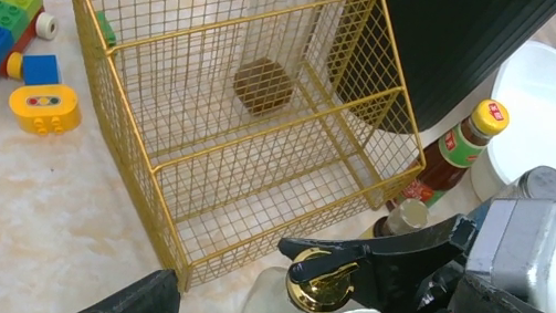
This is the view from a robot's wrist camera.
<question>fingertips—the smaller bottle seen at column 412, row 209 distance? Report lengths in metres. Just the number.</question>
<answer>0.279</answer>
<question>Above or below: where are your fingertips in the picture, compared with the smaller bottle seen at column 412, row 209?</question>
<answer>below</answer>
